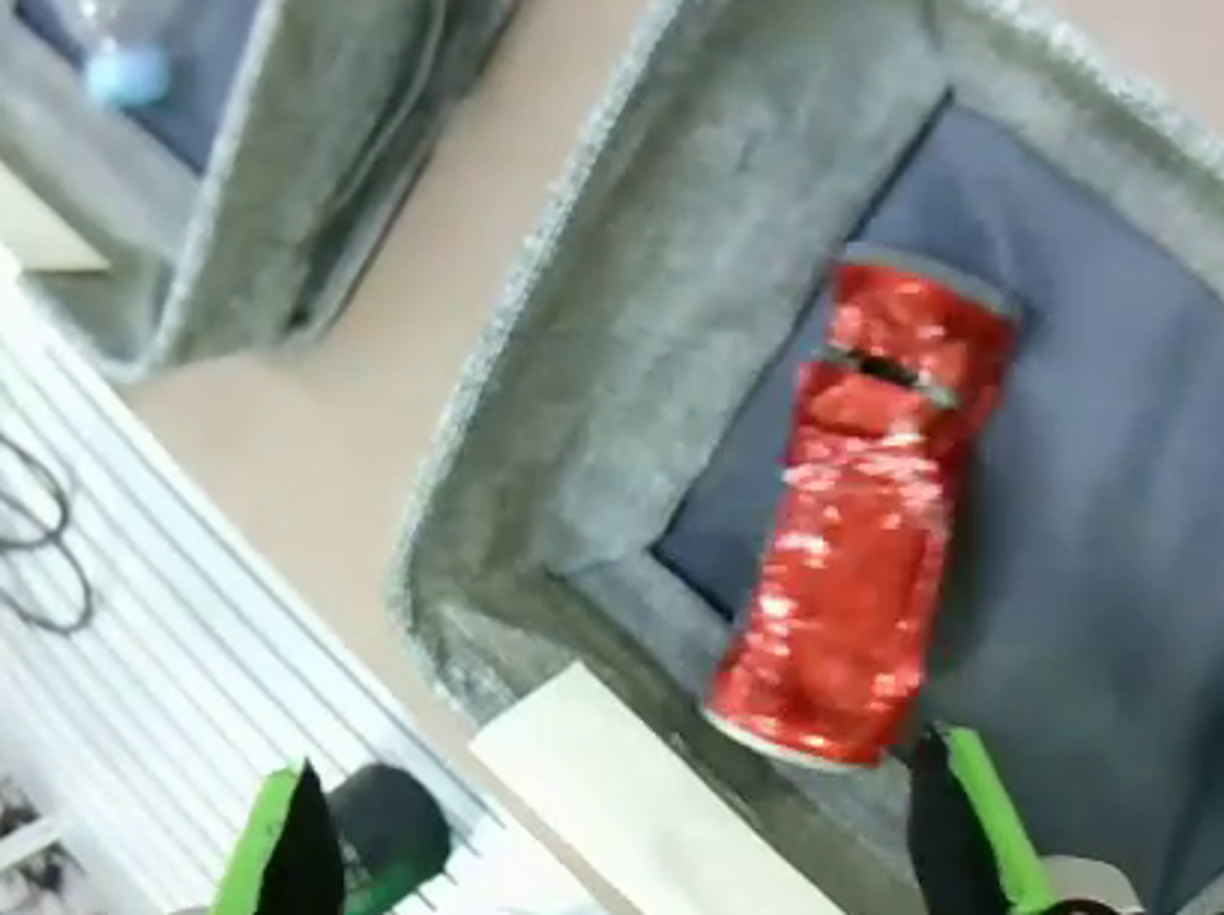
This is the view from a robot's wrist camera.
Q1. Does the red can at (x=869, y=515) have a width larger than 0.02 meters?
A1. Yes.

